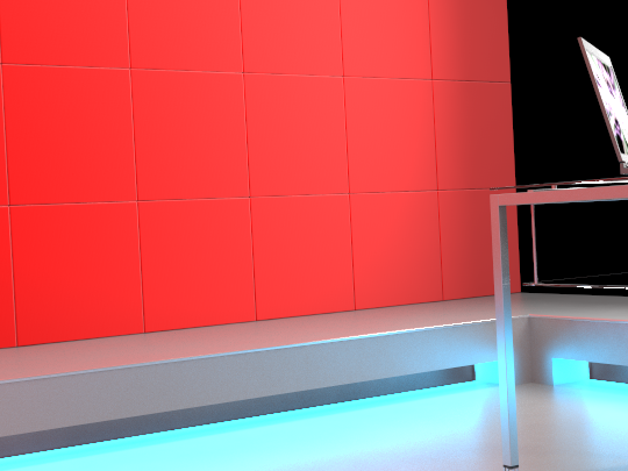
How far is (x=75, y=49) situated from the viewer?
12.2 ft

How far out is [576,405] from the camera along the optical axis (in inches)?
134

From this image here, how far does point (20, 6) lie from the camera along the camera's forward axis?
3.60 meters

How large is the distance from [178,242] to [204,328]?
0.35 metres

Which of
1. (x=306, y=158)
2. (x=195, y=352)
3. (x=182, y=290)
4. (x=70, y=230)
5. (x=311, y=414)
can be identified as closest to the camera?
(x=195, y=352)

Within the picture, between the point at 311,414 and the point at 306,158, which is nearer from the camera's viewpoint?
the point at 311,414

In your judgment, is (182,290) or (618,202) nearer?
(182,290)

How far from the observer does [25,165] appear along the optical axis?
3596 mm

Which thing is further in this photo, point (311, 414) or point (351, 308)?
point (351, 308)

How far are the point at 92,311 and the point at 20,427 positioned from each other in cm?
101

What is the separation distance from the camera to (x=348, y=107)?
4437 millimetres

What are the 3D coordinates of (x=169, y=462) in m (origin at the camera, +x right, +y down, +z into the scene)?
(-0.40, 0.62, 2.80)

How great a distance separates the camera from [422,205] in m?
4.67

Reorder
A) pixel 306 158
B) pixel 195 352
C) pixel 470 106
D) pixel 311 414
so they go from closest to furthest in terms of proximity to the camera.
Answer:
pixel 195 352, pixel 311 414, pixel 306 158, pixel 470 106

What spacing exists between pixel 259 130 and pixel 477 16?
1.34 metres

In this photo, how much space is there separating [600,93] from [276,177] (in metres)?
2.24

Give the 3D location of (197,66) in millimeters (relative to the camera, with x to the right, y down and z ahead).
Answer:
(-457, -659, 4011)

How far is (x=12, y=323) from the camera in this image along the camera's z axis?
3.56m

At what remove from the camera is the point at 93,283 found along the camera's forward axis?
374cm

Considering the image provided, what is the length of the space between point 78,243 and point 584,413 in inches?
71.8

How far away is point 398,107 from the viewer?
181 inches

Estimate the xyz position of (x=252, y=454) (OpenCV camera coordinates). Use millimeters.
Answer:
(-170, 608, 2861)

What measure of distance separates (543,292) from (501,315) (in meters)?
2.67
